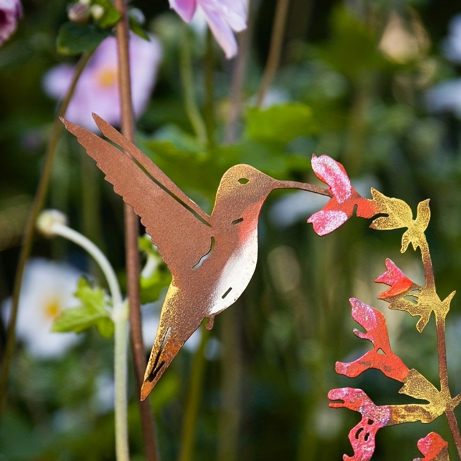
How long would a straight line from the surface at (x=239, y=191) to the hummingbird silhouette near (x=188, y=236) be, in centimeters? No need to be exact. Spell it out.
Four centimetres
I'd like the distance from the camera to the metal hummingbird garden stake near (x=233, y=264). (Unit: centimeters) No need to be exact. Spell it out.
Fifty-eight centimetres
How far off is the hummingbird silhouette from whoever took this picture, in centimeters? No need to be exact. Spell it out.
Fifty-eight centimetres
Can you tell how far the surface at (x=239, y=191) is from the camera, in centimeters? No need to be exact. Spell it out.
Fifty-nine centimetres
